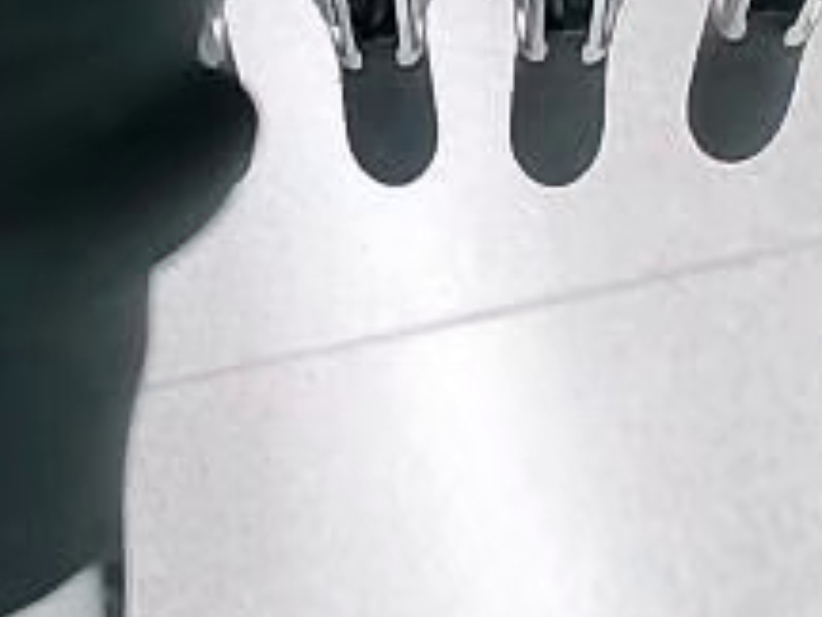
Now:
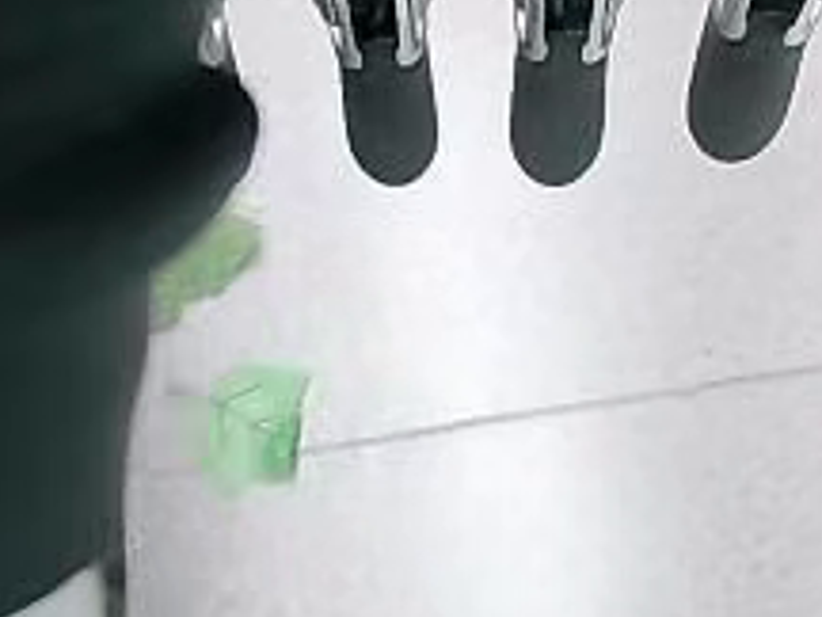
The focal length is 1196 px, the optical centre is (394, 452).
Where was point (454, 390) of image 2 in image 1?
[197, 341]
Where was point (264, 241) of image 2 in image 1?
hidden
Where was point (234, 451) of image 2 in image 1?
out of view
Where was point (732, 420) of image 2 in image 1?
[460, 357]
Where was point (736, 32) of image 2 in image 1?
on the gripper
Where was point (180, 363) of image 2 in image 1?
out of view
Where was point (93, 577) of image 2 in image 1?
on the gripper
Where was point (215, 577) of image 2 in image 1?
out of view
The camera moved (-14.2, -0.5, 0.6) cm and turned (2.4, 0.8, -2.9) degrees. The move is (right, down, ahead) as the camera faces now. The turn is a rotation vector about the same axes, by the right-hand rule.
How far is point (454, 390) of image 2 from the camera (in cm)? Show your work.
In image 1: (197, 341)
Lens distortion: small
With the camera's turn undone = (197, 341) rotated by (-2.4, -0.8, 2.9) degrees = (185, 381)
Shift in x = 185 - 454 = -269 px
Pixels from centre = 185 - 394 = -209 px
Depth = (focal length * move right - pixels from centre * move ahead) / shift = (1196 * (-14.2) - (-209) * 0.6) / (-269) = (-16983.2 - (-125.4)) / (-269) = -16857.8 / (-269) = 62.7 cm
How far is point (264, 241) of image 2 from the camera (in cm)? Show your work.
In image 1: hidden, so can't triangulate
Depth ≈ 66.9 cm
